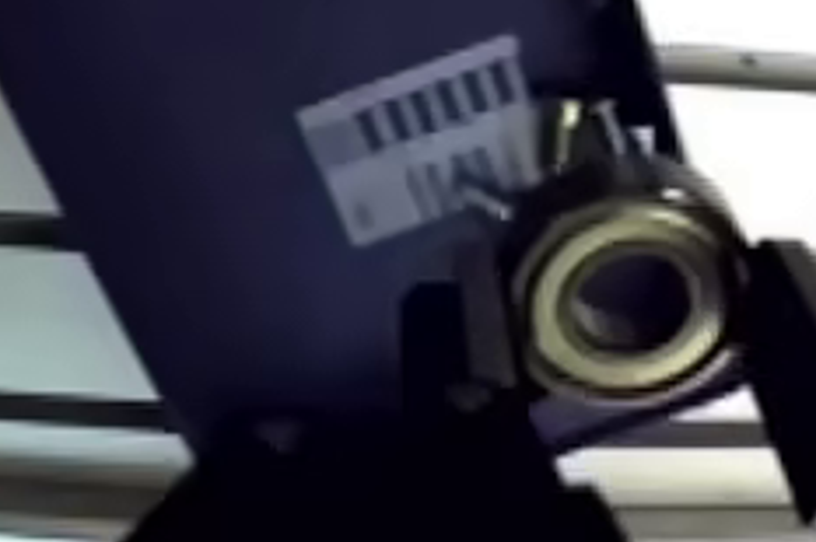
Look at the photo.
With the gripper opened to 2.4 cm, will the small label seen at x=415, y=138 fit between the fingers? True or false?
false

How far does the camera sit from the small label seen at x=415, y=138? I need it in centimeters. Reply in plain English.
The camera's distance to the small label seen at x=415, y=138 comes out to 29.7 cm.

